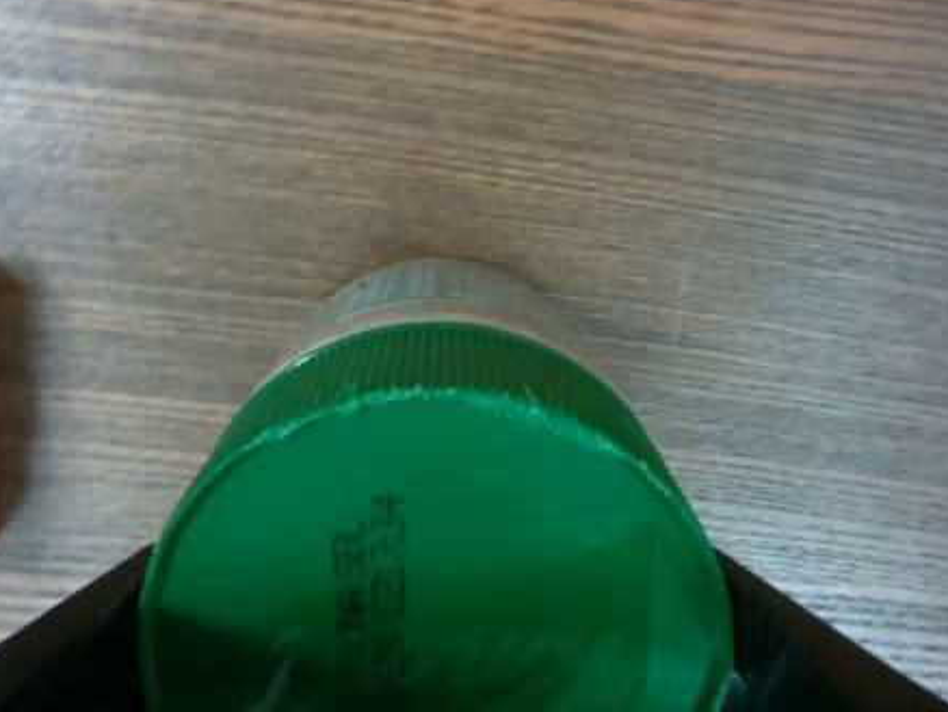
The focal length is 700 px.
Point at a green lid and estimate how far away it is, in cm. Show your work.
Pixel: (431, 552)
Opposite edges: (174, 517), (691, 517)
Apparent span = 691 - 174 = 517 px
Physical span ≈ 5.3 cm
Depth = focal length * physical span / apparent span = 700 * 5.3 / 517 = 7.2 cm
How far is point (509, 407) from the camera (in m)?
0.07
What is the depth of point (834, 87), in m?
0.15
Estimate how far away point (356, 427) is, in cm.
7.0
